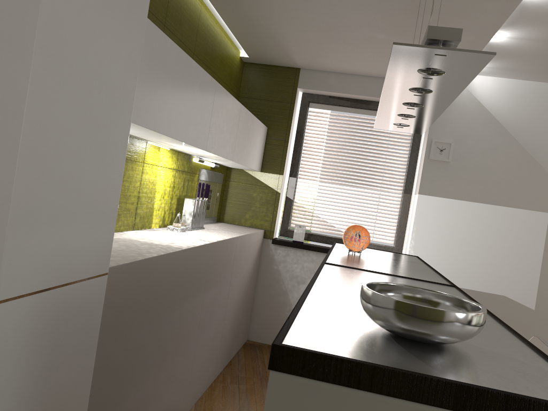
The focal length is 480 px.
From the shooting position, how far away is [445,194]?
13.8 feet

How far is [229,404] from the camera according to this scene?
3.18 meters

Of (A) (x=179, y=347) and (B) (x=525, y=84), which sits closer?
(A) (x=179, y=347)

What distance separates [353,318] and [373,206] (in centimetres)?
340

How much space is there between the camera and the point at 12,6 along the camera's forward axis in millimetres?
1051

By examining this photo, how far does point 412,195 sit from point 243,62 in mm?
2095

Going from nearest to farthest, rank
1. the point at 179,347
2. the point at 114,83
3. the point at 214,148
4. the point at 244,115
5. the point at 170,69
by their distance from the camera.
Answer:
the point at 114,83, the point at 170,69, the point at 179,347, the point at 214,148, the point at 244,115

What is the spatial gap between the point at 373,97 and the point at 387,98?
2.20 m

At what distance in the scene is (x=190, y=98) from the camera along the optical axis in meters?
2.52

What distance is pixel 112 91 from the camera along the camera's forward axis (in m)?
1.51

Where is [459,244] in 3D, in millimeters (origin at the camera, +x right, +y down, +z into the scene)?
(1633, 342, 4188)

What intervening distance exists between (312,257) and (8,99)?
12.0ft

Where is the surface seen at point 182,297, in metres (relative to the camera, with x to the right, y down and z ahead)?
(-0.49, 0.49, 2.52)

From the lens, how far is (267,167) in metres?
4.59

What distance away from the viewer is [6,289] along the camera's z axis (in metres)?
1.18

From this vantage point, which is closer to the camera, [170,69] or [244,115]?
[170,69]

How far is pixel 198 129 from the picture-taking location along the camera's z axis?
8.92 feet

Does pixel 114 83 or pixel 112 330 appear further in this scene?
pixel 112 330

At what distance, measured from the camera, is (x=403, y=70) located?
6.02 ft

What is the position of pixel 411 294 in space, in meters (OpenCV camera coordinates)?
(0.39, 0.26, 1.37)

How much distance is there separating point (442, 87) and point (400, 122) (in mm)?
875

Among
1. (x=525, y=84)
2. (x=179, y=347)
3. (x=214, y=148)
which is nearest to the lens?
(x=179, y=347)

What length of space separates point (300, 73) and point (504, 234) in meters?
2.35
